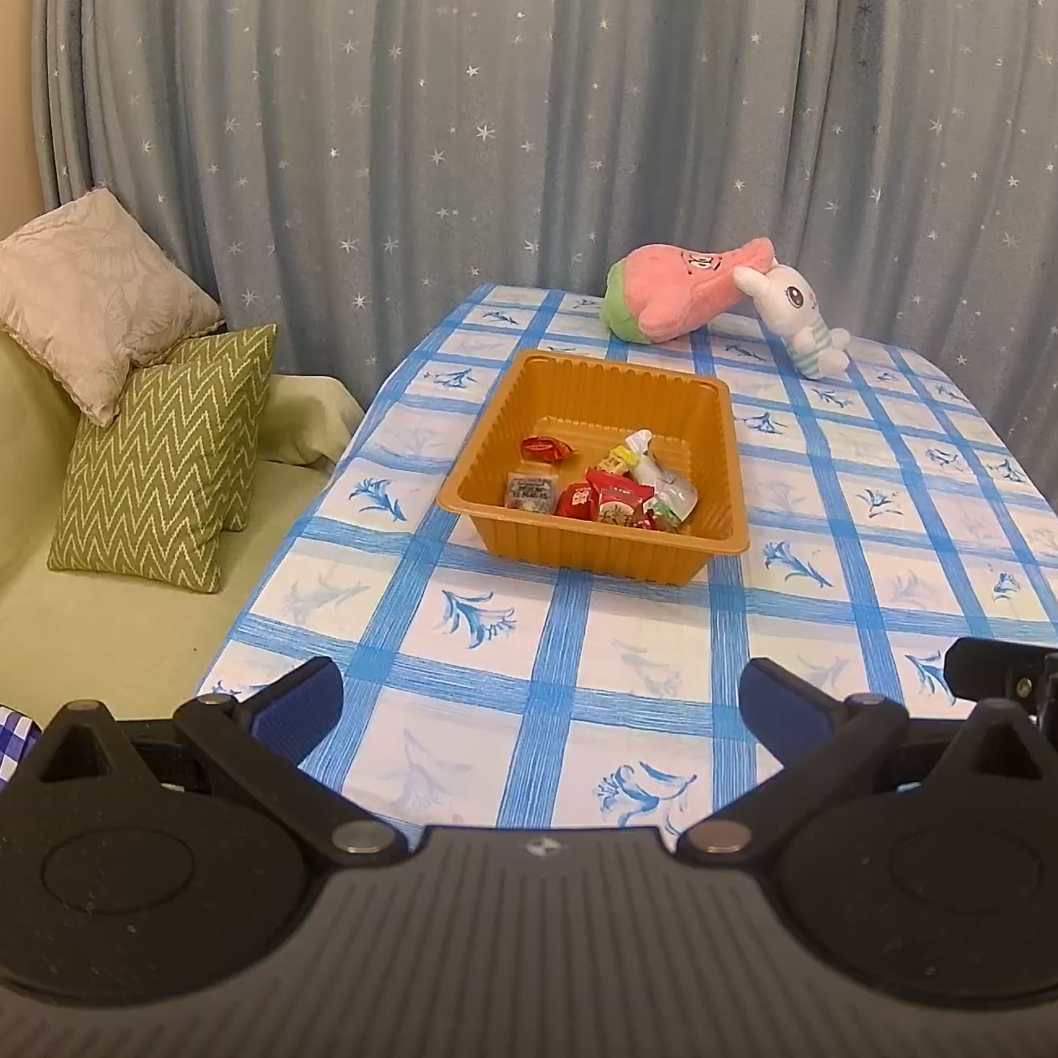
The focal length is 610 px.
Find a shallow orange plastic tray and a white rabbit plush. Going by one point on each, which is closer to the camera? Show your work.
Shallow orange plastic tray: at (583, 402), depth ≈ 61.7 cm
White rabbit plush: at (782, 295), depth ≈ 69.5 cm
Comparison: 61.7 < 69.5
Closer: shallow orange plastic tray
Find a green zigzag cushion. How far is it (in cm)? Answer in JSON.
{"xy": [149, 490], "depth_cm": 81.3}
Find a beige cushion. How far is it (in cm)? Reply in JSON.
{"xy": [80, 288], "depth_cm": 78.2}
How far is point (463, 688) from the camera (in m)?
0.368
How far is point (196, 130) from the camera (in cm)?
85.2
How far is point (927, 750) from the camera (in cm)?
7.7
